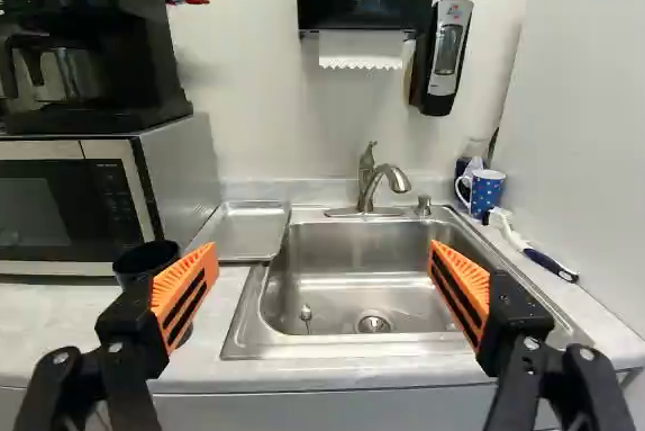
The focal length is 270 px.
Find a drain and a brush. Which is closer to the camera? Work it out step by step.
Drain: at (372, 324), depth ~ 74.6 cm
Brush: at (536, 254), depth ~ 63.8 cm
Comparison: 63.8 < 74.6
Closer to the camera: brush
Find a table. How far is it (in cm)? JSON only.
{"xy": [30, 330], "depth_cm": 47.4}
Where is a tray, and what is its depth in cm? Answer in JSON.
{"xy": [248, 230], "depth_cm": 79.6}
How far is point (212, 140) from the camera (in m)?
0.899
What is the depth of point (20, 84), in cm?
50.6
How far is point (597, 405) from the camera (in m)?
0.081
